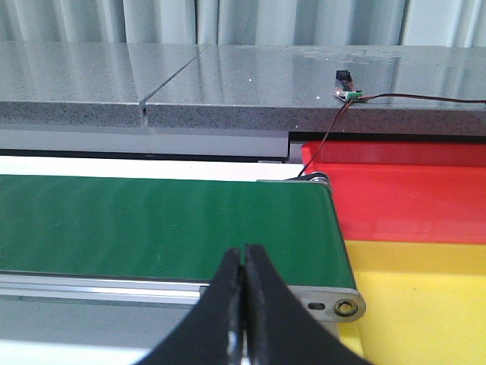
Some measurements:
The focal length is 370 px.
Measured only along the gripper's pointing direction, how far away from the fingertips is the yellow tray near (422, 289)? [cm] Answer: Around 19.3 centimetres to go.
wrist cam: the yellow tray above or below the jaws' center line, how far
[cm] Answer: You need 15.1 centimetres down.
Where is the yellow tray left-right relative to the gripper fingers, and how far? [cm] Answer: Should be 16.4 centimetres to the right.
